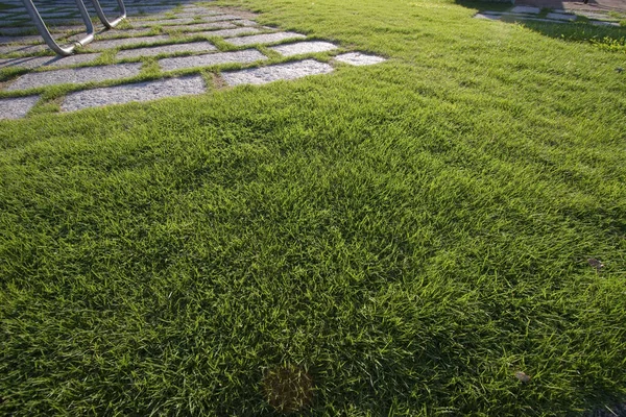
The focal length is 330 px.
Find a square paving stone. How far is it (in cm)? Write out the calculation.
Pixel: (134, 93)
Endpoints: (63, 102), (203, 82)
Size in pixels = √((203 − 63)² + (102 − 82)²) = 141 px
Real size ≈ 54.0 cm
Depth = focal length × real size / size in pixels = 330 × 54.0 / 141 = 126.4 cm
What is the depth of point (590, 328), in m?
0.691
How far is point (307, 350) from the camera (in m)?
0.668
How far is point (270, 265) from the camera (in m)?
0.753
